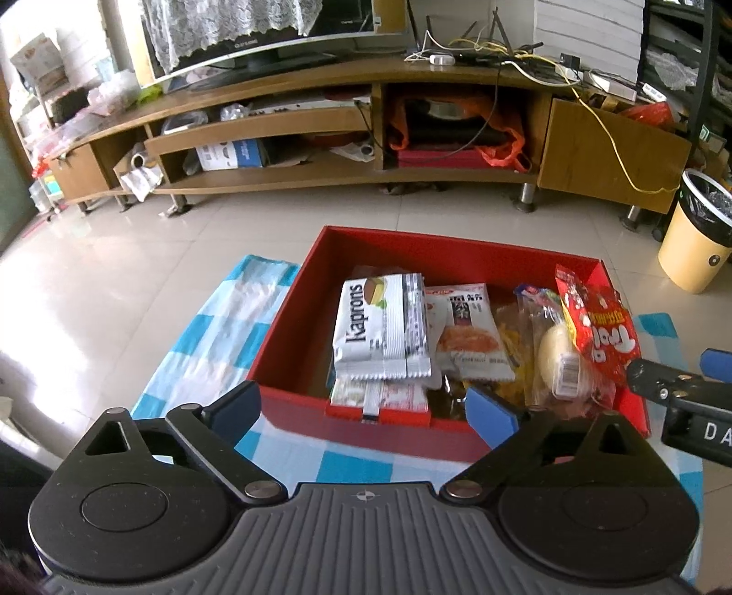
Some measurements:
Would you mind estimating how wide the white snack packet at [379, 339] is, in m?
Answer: 0.058 metres.
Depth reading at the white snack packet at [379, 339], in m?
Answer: 0.204 metres.
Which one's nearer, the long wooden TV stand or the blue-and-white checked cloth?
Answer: The blue-and-white checked cloth.
